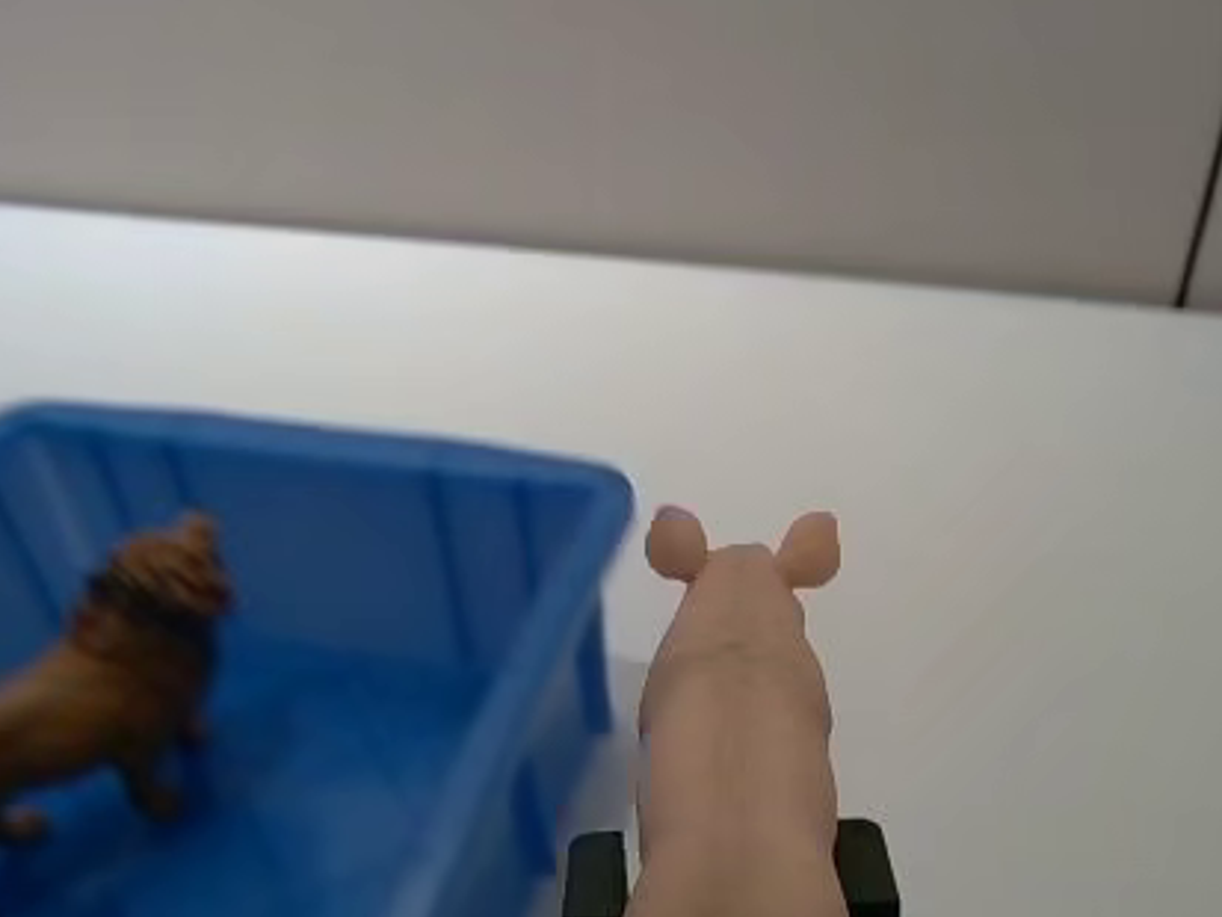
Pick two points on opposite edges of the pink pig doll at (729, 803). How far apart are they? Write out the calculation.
Physical size ~ 2.7 cm
Edge pixels: (637, 800), (835, 808)
Size in pixels = sqrt((835 - 637)**2 + (808 - 800)**2) = 198 px
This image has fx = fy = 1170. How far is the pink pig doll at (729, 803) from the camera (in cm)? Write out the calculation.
Distance = focal length * physical size / size in pixels = 1170 * 2.7 / 198 = 16.0 cm
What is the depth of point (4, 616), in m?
0.31
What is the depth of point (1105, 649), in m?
0.34
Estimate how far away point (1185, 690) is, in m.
0.33
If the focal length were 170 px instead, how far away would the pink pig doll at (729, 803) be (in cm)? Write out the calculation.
Distance = focal length * physical size / size in pixels = 170 * 2.7 / 198 = 2.3 cm
